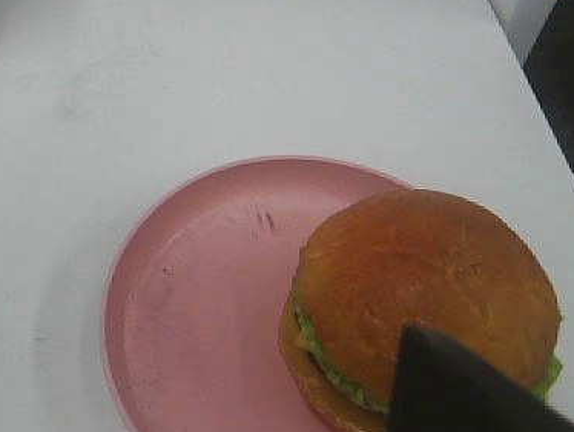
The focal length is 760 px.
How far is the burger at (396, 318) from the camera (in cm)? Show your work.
True size ~ 11.9 cm
Edge pixels: (284, 356), (543, 269)
Size in the image = sqrt((543 - 284)**2 + (356 - 269)**2) = 273 px
Depth = focal length * true size / size in the image = 760 * 11.9 / 273 = 33.1 cm
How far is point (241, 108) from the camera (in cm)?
51.0
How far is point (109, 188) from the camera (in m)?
0.46
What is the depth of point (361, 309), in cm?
31.1
